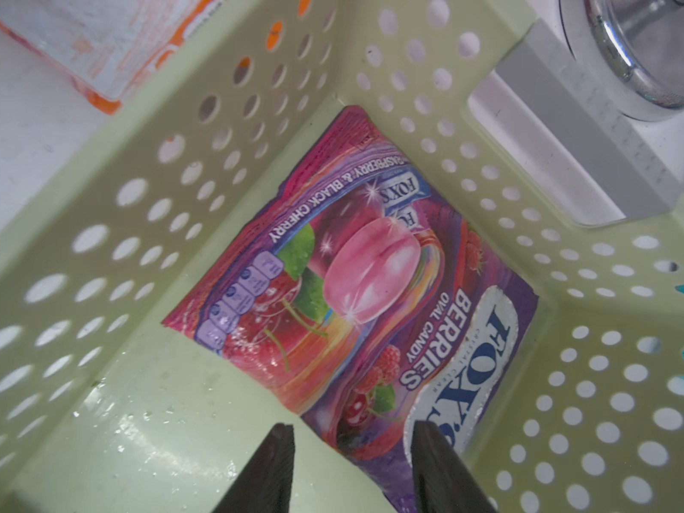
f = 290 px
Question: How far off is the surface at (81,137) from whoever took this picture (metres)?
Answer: 0.125

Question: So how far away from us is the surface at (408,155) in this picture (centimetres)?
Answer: 16.5

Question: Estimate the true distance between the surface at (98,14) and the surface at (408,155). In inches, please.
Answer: 6.3

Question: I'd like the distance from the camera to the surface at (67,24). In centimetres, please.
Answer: 12.5

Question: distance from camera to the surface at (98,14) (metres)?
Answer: 0.128

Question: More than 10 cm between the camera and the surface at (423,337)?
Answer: yes

